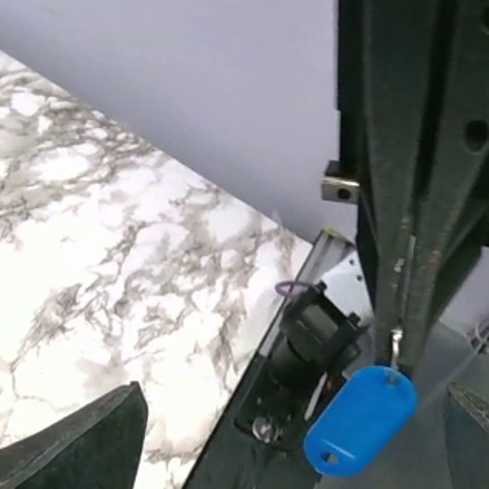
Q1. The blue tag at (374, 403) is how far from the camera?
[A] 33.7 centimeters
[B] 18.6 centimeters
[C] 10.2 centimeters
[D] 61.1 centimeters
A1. B

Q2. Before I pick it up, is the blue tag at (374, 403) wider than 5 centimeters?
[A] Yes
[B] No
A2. B

